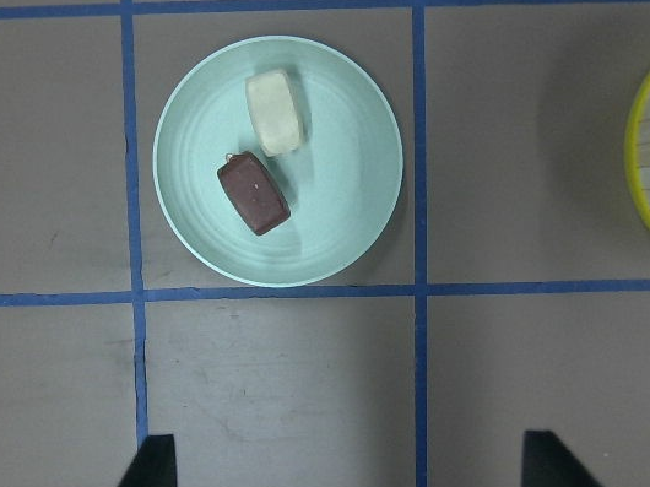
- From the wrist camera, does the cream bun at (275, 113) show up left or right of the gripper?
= left
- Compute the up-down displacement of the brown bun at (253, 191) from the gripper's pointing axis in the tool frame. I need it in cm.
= up 6.7
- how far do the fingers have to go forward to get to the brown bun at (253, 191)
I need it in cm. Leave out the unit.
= 28.1
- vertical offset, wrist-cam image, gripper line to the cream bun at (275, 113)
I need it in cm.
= up 12.6
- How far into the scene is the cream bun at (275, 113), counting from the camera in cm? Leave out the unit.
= 42.8
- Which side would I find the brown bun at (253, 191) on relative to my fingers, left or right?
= left
